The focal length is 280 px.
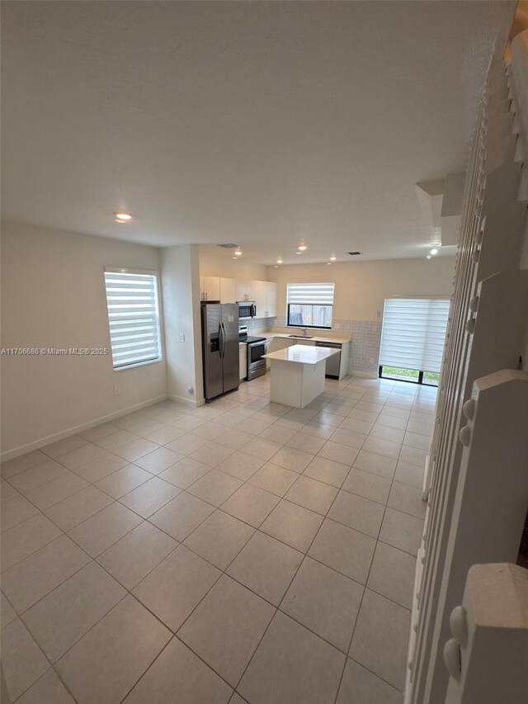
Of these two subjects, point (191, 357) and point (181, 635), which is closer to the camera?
point (181, 635)

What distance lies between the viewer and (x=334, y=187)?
1926mm

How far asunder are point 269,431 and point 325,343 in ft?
9.61

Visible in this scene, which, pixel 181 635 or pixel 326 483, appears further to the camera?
pixel 326 483

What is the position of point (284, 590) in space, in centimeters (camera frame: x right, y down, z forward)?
(12, 145, 173)

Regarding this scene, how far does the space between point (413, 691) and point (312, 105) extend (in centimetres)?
201

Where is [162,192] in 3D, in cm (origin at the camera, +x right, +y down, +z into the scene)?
(-72, -114, 202)

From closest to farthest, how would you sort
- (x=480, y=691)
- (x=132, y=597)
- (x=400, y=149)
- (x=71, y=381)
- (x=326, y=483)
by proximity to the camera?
(x=480, y=691) < (x=400, y=149) < (x=132, y=597) < (x=326, y=483) < (x=71, y=381)

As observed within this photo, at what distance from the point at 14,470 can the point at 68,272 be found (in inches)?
85.6

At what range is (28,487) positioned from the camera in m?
2.61

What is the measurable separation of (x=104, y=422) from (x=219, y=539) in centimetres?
264

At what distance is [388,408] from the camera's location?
4.48 metres

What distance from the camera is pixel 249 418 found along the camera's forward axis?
4.06 metres

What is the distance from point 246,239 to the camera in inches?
148

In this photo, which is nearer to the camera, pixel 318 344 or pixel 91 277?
pixel 91 277

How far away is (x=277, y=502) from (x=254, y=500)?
0.20 meters

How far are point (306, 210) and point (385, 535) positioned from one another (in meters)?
2.68

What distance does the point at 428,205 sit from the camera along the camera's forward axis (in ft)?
6.95

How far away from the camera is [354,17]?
76 centimetres

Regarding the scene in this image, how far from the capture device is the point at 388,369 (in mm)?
6066

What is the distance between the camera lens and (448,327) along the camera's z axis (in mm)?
1779

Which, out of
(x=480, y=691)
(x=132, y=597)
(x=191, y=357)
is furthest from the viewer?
(x=191, y=357)

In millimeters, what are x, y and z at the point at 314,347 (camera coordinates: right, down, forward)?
(959, -94, 5352)
